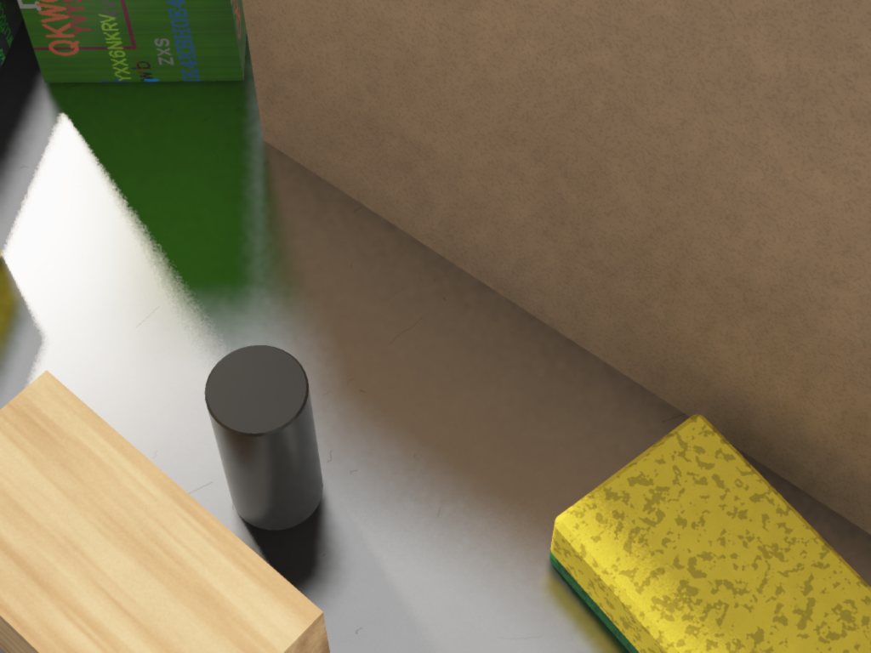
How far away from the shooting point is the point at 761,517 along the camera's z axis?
1.545 ft

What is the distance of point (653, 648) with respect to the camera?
0.460m

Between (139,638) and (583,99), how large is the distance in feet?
0.592

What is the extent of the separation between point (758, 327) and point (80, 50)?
10.40 inches

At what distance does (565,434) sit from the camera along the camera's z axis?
1.697ft

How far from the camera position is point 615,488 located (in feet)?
1.560

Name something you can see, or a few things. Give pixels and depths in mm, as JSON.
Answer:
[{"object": "cylinder", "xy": [265, 435], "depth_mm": 445}]

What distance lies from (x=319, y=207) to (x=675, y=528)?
17.4 cm

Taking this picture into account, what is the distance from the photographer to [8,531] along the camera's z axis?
418 millimetres

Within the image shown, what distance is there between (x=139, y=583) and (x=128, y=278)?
0.528 ft

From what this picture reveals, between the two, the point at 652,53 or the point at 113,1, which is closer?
the point at 652,53

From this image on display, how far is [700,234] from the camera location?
17.40 inches

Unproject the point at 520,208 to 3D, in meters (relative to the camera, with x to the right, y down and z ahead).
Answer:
(0.026, -0.036, 0.495)

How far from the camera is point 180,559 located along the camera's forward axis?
415 millimetres

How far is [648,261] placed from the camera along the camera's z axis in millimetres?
469

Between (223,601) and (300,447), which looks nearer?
(223,601)

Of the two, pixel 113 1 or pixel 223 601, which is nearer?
pixel 223 601

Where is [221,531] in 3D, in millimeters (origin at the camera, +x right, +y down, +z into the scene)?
(-55, 53, 418)
